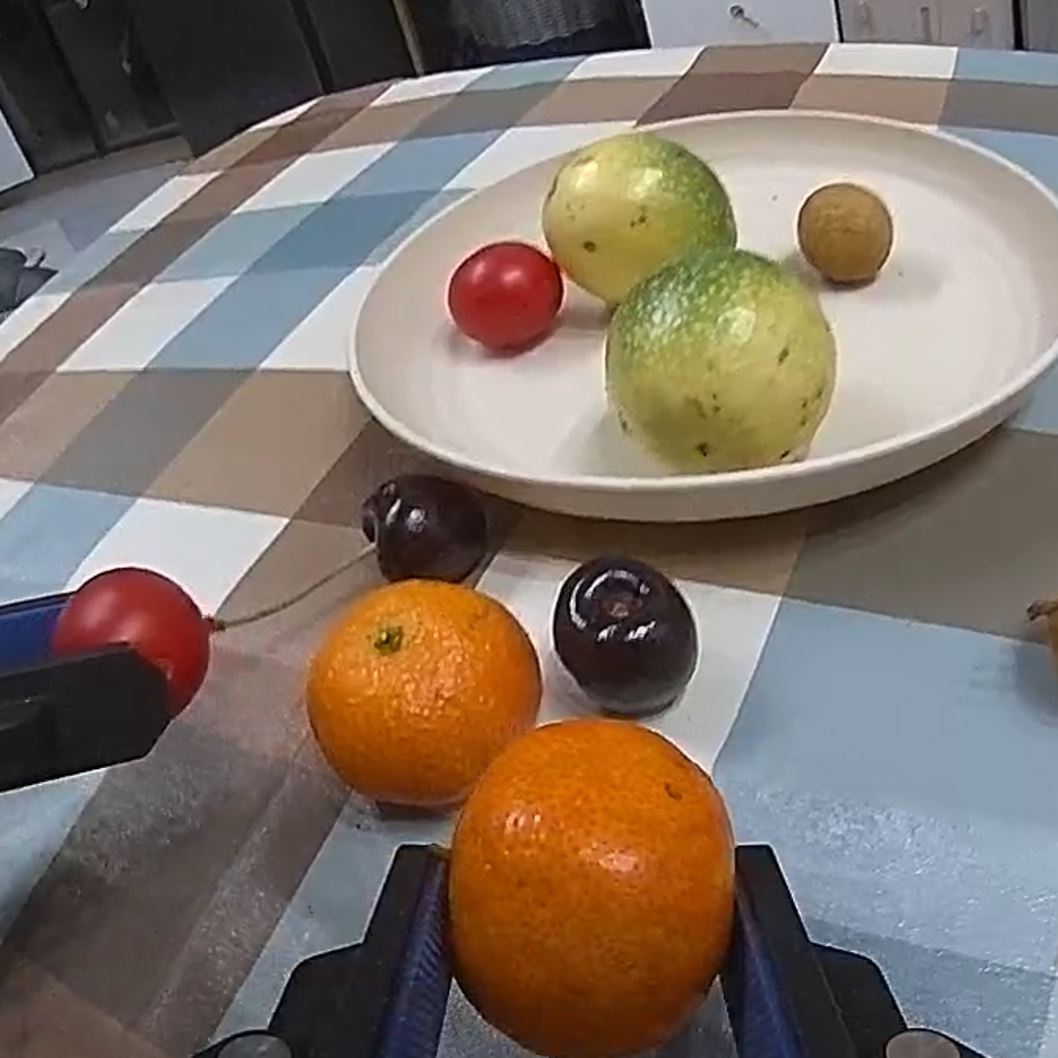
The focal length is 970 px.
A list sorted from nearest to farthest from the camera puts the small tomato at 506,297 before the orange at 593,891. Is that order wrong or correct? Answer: Wrong
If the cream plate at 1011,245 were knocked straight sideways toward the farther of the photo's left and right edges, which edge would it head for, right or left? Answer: Left
